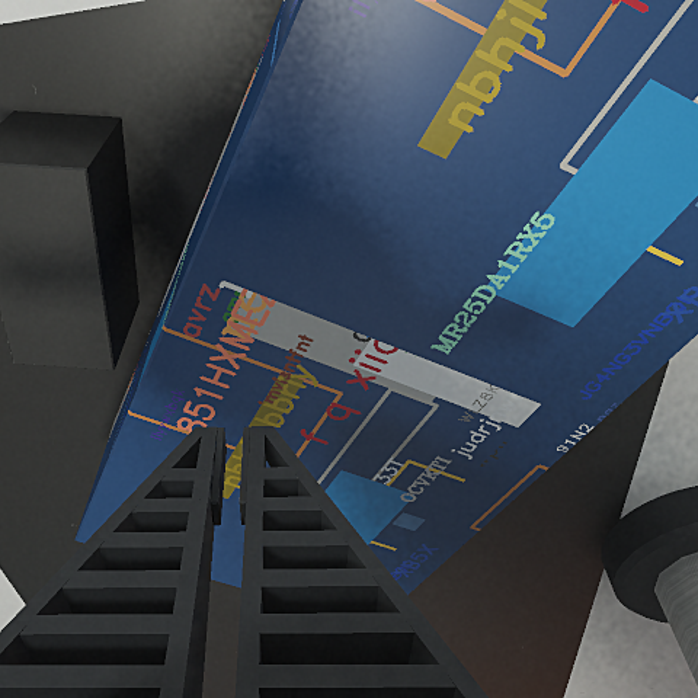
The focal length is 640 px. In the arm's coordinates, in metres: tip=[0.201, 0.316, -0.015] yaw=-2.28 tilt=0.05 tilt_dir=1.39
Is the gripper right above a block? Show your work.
Block: pixel (57, 236)
Going straight down, the gripper lands at: (251, 303)
Error right in the picture ≈ -0.056 m
Error up in the picture ≈ 0.007 m
Picture right, in the arm's axes = (cos(yaw), sin(yaw)) = (cos(-2.28), sin(-2.28)) = (-0.651, -0.759)
Picture up, in the arm's axes = (-sin(yaw), cos(yaw)) = (0.759, -0.651)
Move = error right × picture right + error up × picture up = -0.056 × (-0.651, -0.759) + 0.007 × (0.759, -0.651) = (0.042, 0.038) m
New position = tip + move = (0.201, 0.316) + (0.042, 0.038) = (0.243, 0.354) m
Distance to move = √(0.042² + 0.038²) = 0.057 m
Lined up (within 0.02 m)? 0.057 ≥ 0.02, so no
